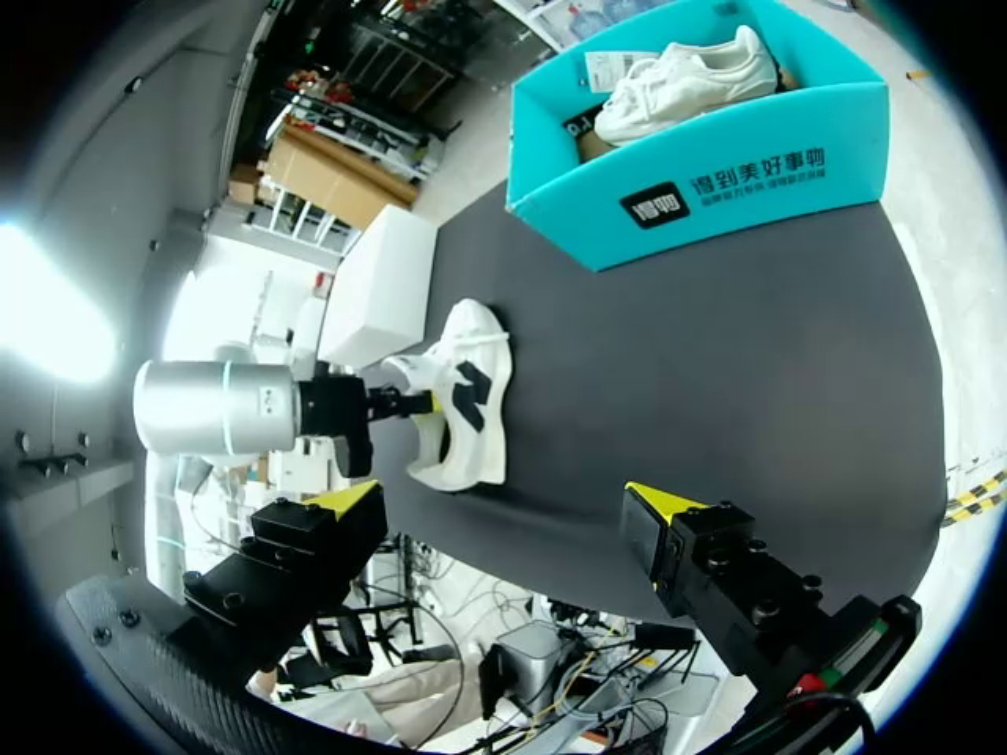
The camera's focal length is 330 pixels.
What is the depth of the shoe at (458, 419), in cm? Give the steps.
Physical size ≈ 22.0 cm
Edge pixels: (443, 332), (470, 487)
Size in the image = sqrt((470 - 443)^2 + (487 - 332)^2) = 157 px
Depth = focal length * physical size / size in the image = 330 * 22.0 / 157 = 46.2 cm
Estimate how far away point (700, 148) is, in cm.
18.4
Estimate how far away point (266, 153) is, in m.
2.81
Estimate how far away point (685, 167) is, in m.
0.21
